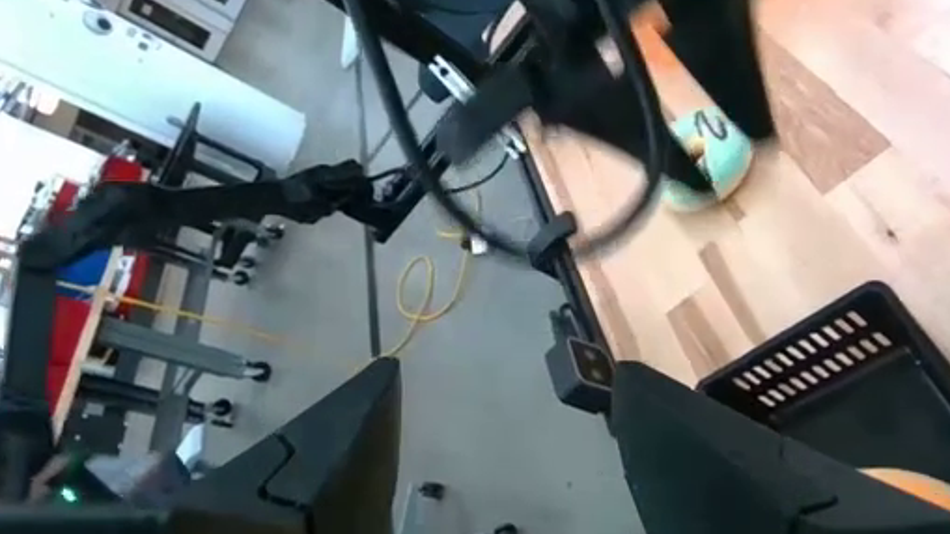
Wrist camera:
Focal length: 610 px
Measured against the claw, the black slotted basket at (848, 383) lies right.
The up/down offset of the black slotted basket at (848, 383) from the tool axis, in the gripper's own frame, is 0.115 m down.
